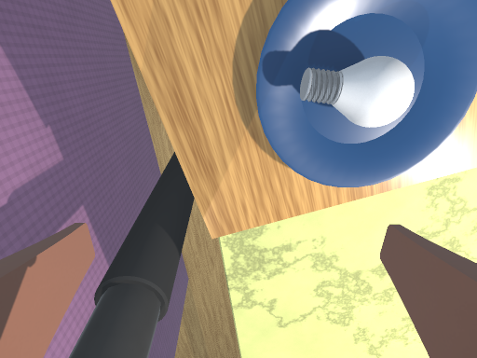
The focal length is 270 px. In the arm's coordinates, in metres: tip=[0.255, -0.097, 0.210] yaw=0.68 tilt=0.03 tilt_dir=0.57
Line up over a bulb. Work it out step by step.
Bulb: at (362, 89)
Where the gripper would land: (231, 123)
Error right in the image ≈ 0.097 m
Error up in the image ≈ 0.037 m
Image right, in the arm's axes = (cos(yaw), sin(yaw)) = (cos(0.68), sin(0.68)) = (0.778, 0.629)
Image up, in the arm's axes = (-sin(yaw), cos(yaw)) = (-0.629, 0.778)
Move = error right × image right + error up × image up = 0.097 × (0.778, 0.629) + 0.037 × (-0.629, 0.778) = (0.052, 0.090) m
Target = tip + move = (0.255, -0.097) + (0.052, 0.090) = (0.307, -0.007) m
Distance to move = √(0.052² + 0.090²) = 0.104 m
Lined up before moving (within 0.02 m)? 0.104 ≥ 0.02, so no
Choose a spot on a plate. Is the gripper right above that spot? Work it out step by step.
Plate: at (346, 42)
Where the gripper would land: (231, 123)
Error right in the image ≈ 0.099 m
Error up in the image ≈ 0.070 m
Image right, in the arm's axes = (cos(yaw), sin(yaw)) = (cos(0.68), sin(0.68)) = (0.778, 0.629)
Image up, in the arm's axes = (-sin(yaw), cos(yaw)) = (-0.629, 0.778)
Move = error right × image right + error up × image up = 0.099 × (0.778, 0.629) + 0.070 × (-0.629, 0.778) = (0.033, 0.117) m
Target = tip + move = (0.255, -0.097) + (0.033, 0.117) = (0.288, 0.020) m
Distance to move = √(0.033² + 0.117²) = 0.122 m
Lined up (within 0.02 m)? 0.122 ≥ 0.02, so no
